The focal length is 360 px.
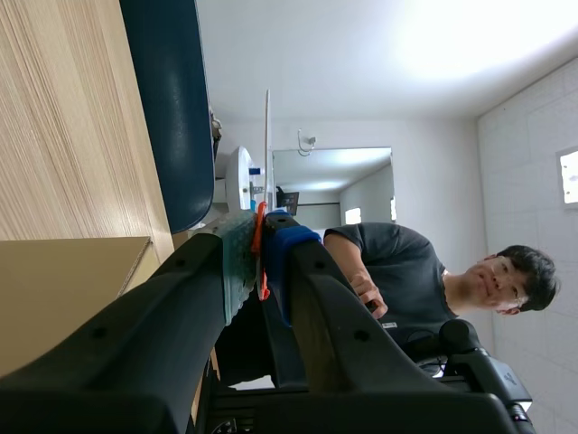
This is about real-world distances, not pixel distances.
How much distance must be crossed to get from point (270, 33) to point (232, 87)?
1.918 feet

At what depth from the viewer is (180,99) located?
0.54m

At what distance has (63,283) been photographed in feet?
0.58

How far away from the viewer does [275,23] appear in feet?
4.93

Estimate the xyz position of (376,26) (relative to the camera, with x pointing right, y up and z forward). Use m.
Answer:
(0.359, 0.827, 1.541)

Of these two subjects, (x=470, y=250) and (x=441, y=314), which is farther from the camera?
(x=470, y=250)

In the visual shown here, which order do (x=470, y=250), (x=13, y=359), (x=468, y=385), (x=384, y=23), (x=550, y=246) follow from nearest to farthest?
(x=13, y=359) < (x=468, y=385) < (x=384, y=23) < (x=550, y=246) < (x=470, y=250)

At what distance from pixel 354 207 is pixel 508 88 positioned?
1.50 m

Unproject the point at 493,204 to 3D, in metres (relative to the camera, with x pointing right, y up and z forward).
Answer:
(1.424, 0.073, 2.509)

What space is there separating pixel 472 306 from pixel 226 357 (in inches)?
30.15

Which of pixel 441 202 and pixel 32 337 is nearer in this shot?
pixel 32 337

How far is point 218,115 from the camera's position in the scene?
250.4cm

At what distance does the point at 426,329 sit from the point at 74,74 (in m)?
1.06

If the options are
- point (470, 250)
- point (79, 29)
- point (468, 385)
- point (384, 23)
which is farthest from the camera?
point (470, 250)

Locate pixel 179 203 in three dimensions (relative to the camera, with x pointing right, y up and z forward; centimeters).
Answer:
(-19.4, 1.9, 59.7)

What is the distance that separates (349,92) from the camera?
2203 mm

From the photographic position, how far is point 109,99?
383 millimetres

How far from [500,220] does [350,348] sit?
9.096 ft

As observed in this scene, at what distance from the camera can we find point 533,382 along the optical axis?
220.0 cm

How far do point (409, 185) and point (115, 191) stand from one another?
98.67 inches

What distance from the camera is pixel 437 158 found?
265.3 cm

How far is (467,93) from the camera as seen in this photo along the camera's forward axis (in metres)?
2.24

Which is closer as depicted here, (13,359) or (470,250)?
(13,359)
